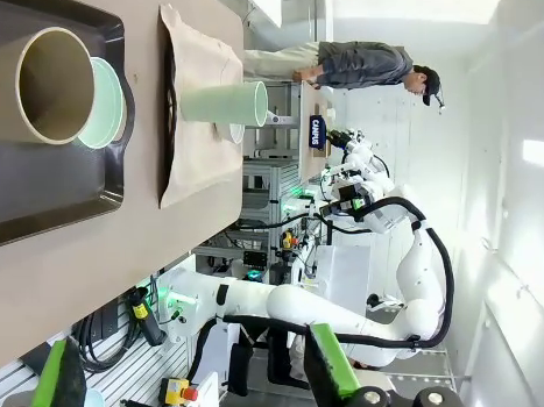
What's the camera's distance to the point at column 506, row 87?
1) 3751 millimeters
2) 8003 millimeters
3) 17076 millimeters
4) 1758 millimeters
1
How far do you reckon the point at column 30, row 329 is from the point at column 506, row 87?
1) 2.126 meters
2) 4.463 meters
2
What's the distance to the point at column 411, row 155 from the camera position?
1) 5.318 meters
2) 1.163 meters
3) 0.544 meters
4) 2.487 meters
1
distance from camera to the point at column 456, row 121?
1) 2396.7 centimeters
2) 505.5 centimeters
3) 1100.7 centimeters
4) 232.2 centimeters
2
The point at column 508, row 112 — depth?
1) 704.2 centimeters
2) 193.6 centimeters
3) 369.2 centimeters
3
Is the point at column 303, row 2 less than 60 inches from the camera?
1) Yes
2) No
2
